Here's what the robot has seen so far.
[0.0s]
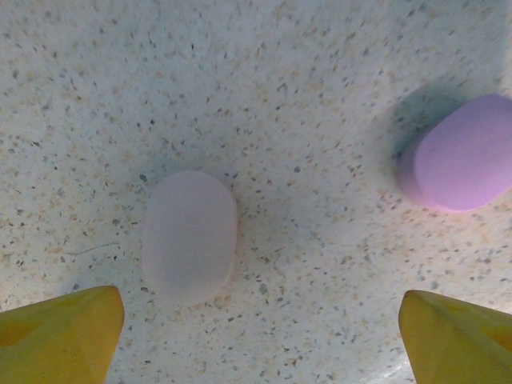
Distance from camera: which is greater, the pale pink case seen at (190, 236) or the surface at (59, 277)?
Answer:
the surface at (59, 277)
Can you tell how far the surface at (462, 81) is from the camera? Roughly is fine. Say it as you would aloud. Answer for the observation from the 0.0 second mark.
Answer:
sixteen centimetres
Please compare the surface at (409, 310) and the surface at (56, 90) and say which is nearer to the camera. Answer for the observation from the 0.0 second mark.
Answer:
the surface at (409, 310)
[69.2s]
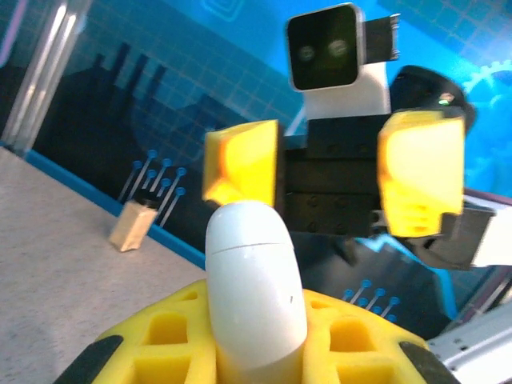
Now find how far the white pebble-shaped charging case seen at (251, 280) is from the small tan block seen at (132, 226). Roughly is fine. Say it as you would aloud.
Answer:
fifty centimetres
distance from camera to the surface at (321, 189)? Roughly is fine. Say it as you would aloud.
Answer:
eighteen centimetres
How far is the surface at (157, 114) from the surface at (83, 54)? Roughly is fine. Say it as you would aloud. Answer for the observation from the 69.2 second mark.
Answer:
twenty centimetres
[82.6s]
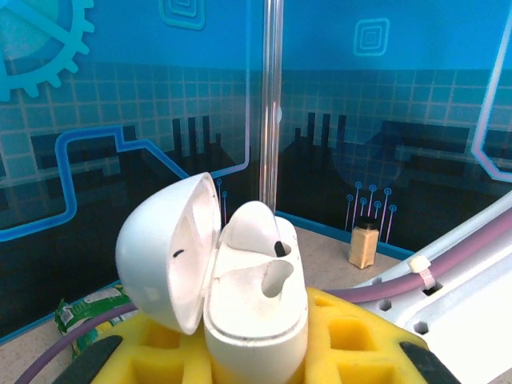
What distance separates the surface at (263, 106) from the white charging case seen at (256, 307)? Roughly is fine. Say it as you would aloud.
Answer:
eighty-six centimetres
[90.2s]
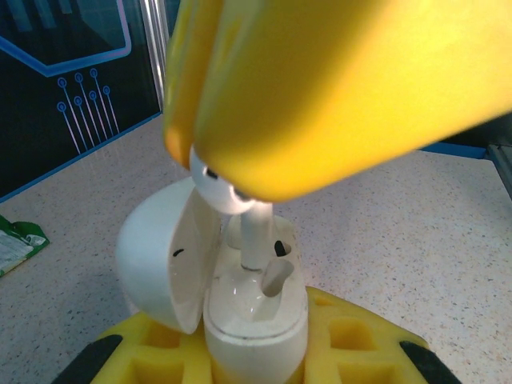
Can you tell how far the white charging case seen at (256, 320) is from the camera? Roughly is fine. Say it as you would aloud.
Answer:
five centimetres
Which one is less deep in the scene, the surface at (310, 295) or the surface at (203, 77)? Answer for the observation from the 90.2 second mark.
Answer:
the surface at (203, 77)
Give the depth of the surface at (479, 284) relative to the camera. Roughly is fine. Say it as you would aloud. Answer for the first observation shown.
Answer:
fifteen centimetres
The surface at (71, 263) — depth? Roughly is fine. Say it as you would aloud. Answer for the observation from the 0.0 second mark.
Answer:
sixteen centimetres
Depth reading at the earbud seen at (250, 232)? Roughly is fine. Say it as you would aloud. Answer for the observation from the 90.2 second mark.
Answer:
six centimetres
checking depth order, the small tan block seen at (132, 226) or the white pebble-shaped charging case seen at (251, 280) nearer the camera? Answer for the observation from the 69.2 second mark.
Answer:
the white pebble-shaped charging case
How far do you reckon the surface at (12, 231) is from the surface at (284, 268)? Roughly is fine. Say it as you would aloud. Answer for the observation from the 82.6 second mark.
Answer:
fifty-six centimetres
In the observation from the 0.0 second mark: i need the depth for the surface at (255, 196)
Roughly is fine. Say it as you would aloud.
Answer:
sixteen centimetres
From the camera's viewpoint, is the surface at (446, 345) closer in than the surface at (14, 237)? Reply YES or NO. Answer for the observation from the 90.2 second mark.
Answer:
YES
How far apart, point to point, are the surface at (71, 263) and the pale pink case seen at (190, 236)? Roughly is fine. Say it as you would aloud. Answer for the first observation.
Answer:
seven centimetres
